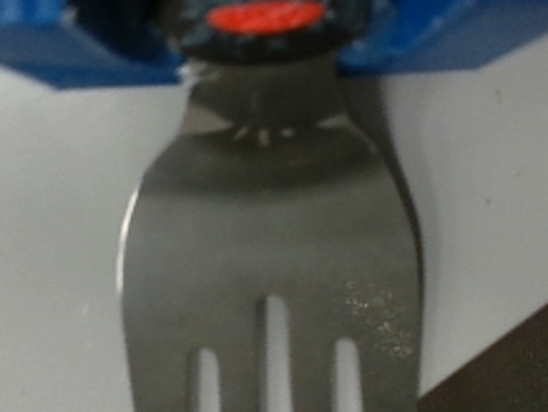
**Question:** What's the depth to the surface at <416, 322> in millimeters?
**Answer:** 113 millimetres.

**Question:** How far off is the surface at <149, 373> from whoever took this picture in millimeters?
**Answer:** 115 millimetres.

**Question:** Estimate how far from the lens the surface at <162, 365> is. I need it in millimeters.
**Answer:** 115 millimetres.

